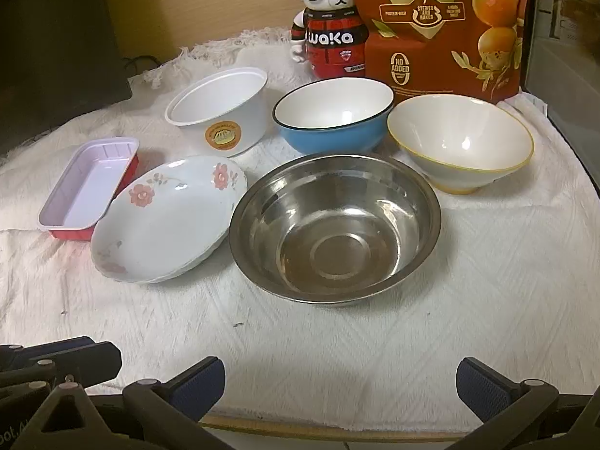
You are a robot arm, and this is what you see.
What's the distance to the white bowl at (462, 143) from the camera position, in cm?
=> 37.5 cm
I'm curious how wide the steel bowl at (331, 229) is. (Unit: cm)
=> 16.9 cm
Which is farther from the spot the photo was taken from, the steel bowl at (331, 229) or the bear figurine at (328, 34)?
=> The bear figurine
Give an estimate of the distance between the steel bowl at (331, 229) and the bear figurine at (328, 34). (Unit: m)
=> 0.281 m
